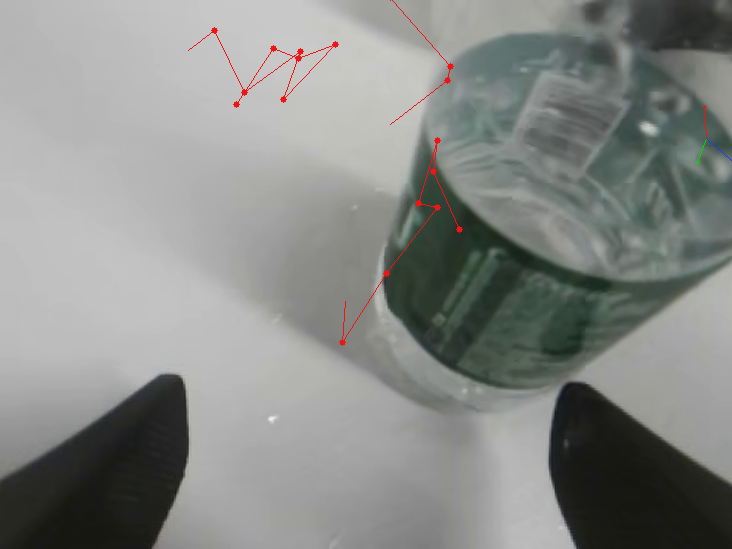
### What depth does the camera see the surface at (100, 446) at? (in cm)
Around 8.7 centimetres.

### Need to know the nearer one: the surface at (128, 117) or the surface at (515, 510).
Pretty sure it's the surface at (515, 510).

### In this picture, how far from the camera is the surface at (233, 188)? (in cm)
About 18.1 centimetres from the camera.

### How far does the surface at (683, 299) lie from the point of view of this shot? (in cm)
Around 17.9 centimetres.

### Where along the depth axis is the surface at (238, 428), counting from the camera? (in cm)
I'd estimate 14.1 centimetres.

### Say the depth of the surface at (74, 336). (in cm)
About 14.9 centimetres.

